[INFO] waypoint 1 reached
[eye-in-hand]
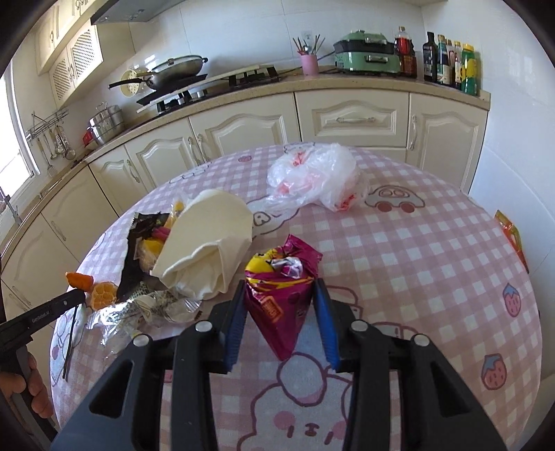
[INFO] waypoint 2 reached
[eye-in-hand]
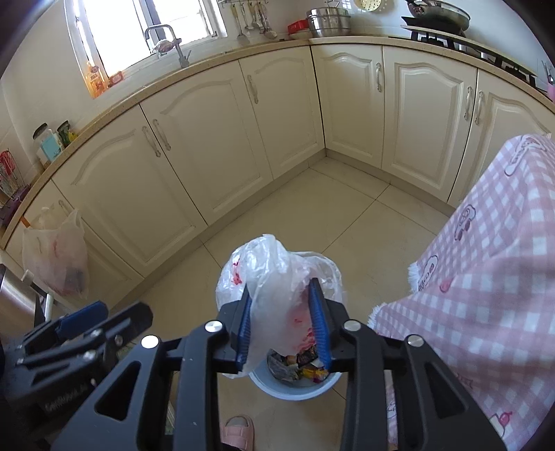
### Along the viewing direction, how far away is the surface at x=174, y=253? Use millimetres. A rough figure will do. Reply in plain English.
The camera's distance to the surface at x=174, y=253 comes out to 966 millimetres.

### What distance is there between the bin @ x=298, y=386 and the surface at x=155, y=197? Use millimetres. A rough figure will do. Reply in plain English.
In the real scene, the bin @ x=298, y=386 and the surface at x=155, y=197 are separated by 867 millimetres, point to point.

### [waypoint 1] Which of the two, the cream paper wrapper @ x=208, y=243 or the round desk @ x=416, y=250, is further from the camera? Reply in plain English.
Between the cream paper wrapper @ x=208, y=243 and the round desk @ x=416, y=250, the greater distance from the camera belongs to the round desk.

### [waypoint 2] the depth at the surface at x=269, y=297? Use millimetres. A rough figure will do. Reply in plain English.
The picture puts the surface at x=269, y=297 at a depth of 109 millimetres.

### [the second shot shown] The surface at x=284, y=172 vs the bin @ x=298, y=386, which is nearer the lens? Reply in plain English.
For the surface at x=284, y=172 versus the bin @ x=298, y=386, closer to the camera is the bin @ x=298, y=386.

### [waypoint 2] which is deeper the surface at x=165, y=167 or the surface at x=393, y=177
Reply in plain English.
When the surface at x=165, y=167 and the surface at x=393, y=177 are compared by camera distance, the farther is the surface at x=393, y=177.

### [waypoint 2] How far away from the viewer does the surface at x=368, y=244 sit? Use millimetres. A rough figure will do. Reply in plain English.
The camera's distance to the surface at x=368, y=244 comes out to 879 millimetres.

